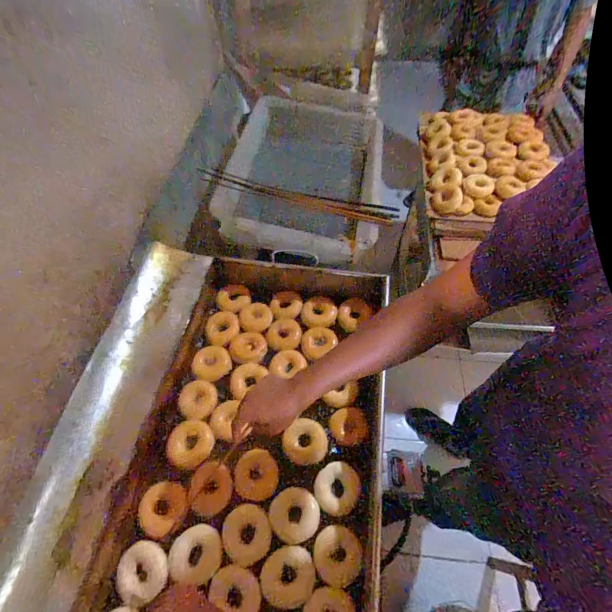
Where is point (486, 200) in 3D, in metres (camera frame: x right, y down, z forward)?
(0.563, -0.329, 1.040)

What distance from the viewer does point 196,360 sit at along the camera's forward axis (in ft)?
2.694

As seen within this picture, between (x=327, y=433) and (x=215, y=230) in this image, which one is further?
(x=215, y=230)

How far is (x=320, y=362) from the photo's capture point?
0.840 metres

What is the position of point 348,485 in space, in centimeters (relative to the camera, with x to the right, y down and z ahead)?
(9.0, 37.6, 70.1)

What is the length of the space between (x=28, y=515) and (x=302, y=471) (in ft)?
1.592

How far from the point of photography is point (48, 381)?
61.1 centimetres

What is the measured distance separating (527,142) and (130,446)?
4.644ft

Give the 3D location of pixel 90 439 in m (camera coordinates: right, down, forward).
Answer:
(-0.418, 0.259, 0.647)

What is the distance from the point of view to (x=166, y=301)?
2.695ft

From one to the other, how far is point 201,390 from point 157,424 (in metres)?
0.117

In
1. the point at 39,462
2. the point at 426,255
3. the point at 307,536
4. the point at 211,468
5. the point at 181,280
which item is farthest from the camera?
the point at 426,255

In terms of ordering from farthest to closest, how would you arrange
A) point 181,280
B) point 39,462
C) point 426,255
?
point 426,255 → point 181,280 → point 39,462

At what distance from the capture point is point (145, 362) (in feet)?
2.483

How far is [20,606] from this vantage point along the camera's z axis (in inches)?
20.37

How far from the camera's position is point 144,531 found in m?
0.659

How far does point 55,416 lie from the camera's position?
2.012 ft

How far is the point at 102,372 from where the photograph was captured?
68.6 cm

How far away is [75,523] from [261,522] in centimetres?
33.6

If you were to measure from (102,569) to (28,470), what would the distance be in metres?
0.224

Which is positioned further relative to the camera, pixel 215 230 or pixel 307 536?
pixel 215 230

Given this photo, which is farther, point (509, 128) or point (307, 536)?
point (509, 128)

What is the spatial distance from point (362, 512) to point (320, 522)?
88mm
